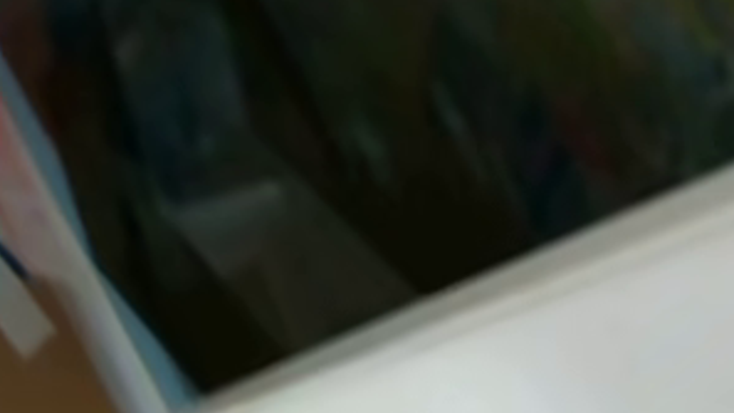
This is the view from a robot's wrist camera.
Q: Judging from the image, how far is the surface at column 357, row 33 from the surface at column 50, row 236, in inches? Use a full sentence.
A: Measured point to point, the surface at column 357, row 33 and the surface at column 50, row 236 are 26.4 inches apart.
Q: dist the surface at column 75, row 129 to the surface at column 226, row 409, in inches? Use a full sentence.
A: The actual distance between the surface at column 75, row 129 and the surface at column 226, row 409 is close to 17.3 inches.
Q: Taking 19 inches as the threshold, is the surface at column 75, row 129 beyond it from the camera? (Y/N)
A: Y
Q: What depth does the camera see the surface at column 226, row 409 at, in inches? Use a full sentence.
A: Looking through the camera, the surface at column 226, row 409 is about 35.8 inches away.
Q: Find out if the surface at column 13, row 18 is farther than 20 inches from the camera
(Y/N)
A: Y
Q: Depth of the surface at column 673, row 18 from the viewer, in inches? Use a full sentence.
A: The surface at column 673, row 18 appears at a camera distance of 73.0 inches.
